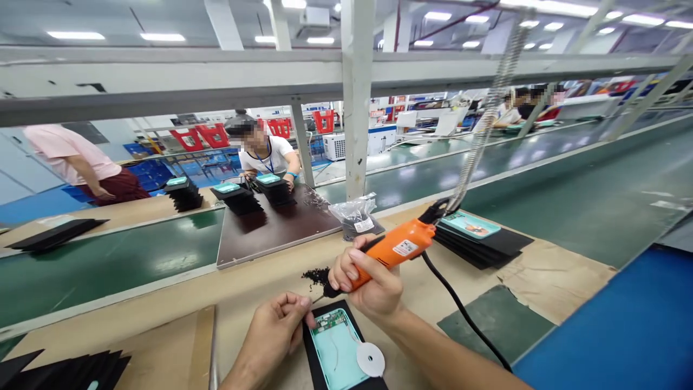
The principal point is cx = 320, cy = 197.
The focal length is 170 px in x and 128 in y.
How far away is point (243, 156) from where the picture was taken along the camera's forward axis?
50.48 inches

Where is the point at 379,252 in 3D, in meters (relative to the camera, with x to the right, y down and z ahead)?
(0.074, 0.092, 0.215)

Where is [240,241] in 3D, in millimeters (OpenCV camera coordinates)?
(-292, 211, 617)

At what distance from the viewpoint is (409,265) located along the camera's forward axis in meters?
0.37

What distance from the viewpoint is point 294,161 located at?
1.08 m

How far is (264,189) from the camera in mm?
717

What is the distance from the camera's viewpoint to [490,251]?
35.8 centimetres

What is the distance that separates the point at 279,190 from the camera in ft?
2.37

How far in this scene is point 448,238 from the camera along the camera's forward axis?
43.6 cm

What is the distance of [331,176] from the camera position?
112.9cm

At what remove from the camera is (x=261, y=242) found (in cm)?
60.5

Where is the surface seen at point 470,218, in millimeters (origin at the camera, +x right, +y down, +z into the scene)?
(386, 74, 441)

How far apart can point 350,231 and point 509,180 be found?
0.92 meters
